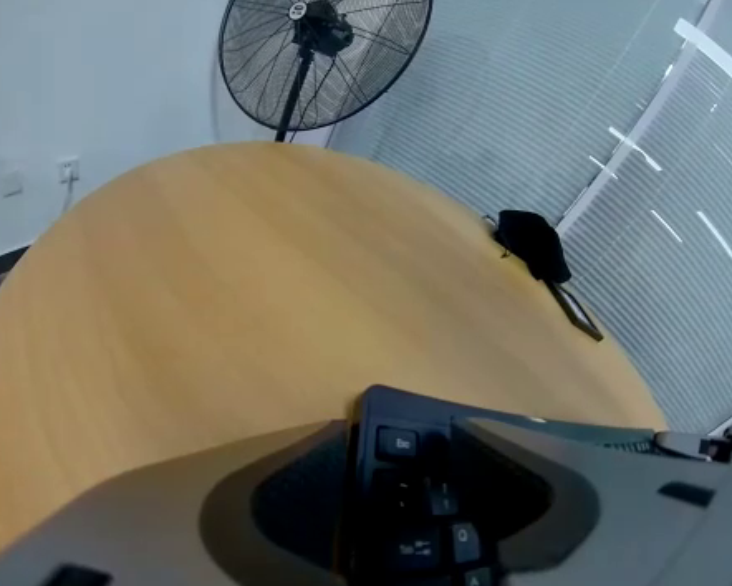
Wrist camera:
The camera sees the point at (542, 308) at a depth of 33.8 centimetres.
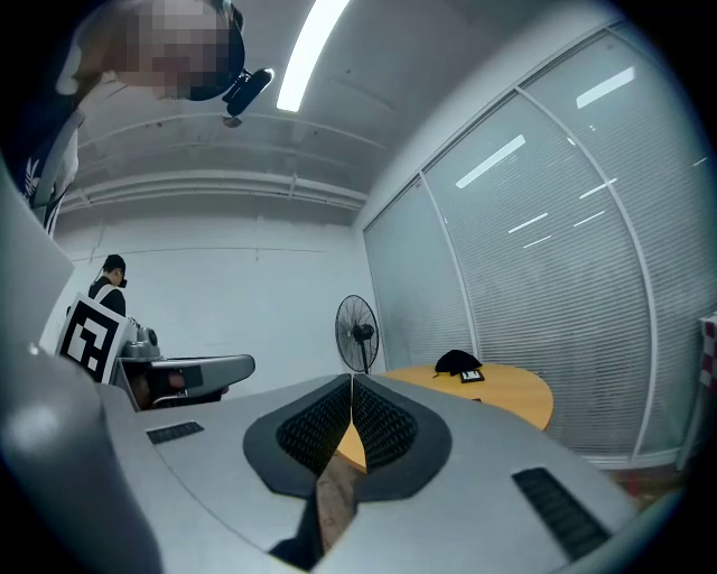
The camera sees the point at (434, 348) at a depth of 128.2 centimetres.
